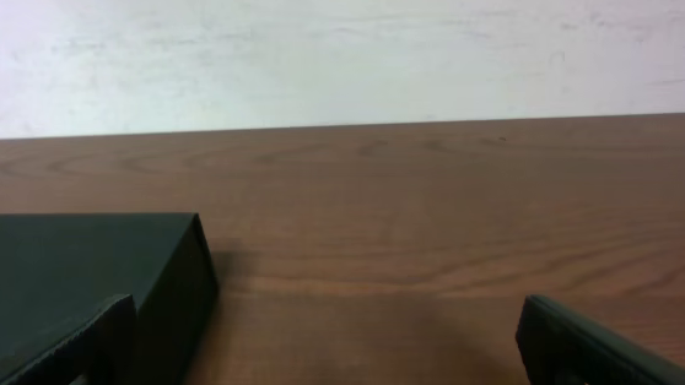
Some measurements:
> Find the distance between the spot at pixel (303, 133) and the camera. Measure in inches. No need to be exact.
That's 24 in.
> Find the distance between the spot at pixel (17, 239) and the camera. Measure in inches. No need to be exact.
That's 11 in.
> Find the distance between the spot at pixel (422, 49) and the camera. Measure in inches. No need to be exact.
That's 22 in.
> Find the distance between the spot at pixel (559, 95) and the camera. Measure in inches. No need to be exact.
That's 23 in.
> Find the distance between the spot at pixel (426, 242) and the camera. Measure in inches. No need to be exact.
That's 15 in.
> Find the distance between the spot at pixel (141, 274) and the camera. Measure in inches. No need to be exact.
That's 9 in.
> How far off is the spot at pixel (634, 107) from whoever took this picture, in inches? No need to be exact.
23 in, roughly.
